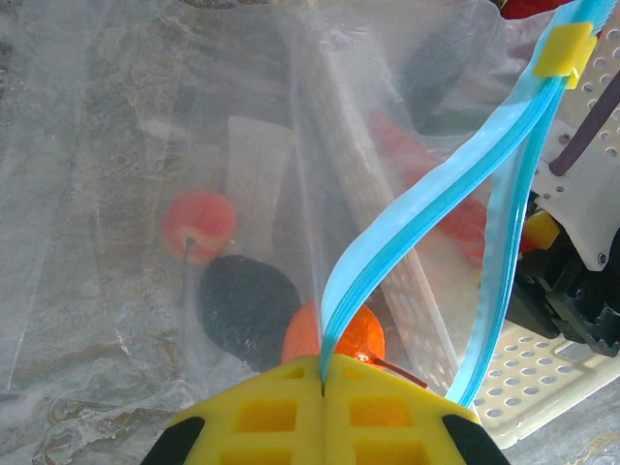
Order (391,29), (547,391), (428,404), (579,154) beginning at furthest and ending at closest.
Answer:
(391,29) → (547,391) → (579,154) → (428,404)

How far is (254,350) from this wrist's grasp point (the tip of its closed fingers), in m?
0.18

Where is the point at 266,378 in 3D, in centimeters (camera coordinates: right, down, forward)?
(-1.0, 2.9, 7.7)

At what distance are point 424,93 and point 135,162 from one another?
0.22 m

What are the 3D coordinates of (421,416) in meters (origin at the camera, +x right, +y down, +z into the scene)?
(0.018, 0.030, 0.062)

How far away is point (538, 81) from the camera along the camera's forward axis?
0.315 ft

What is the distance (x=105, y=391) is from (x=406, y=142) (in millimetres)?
266

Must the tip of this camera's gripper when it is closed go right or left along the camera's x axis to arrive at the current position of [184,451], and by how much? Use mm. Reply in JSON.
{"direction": "left", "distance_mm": 20}

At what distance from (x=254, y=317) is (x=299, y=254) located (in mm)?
54

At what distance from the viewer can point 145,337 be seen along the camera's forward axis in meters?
0.24

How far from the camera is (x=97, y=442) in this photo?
235 mm

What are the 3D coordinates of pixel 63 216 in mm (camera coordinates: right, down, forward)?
(-158, -10, 237)

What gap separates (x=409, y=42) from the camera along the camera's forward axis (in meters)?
0.29

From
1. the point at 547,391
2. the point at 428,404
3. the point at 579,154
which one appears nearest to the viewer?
the point at 428,404

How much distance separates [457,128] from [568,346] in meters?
0.18

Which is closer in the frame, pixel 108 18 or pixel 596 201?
pixel 596 201

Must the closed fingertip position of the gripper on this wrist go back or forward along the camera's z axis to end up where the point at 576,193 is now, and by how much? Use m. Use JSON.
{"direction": "forward", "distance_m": 0.099}

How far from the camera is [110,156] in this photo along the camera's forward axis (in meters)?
0.25

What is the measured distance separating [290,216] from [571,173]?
171mm

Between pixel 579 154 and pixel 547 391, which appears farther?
pixel 547 391

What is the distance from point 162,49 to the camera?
0.847ft

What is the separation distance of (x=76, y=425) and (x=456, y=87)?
14.08 inches

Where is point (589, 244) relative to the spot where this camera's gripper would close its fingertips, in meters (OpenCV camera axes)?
(0.140, -0.029, 0.100)

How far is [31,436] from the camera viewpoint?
8.91 inches

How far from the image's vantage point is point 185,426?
0.06 m

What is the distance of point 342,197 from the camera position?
285 millimetres

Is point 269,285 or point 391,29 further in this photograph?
point 391,29
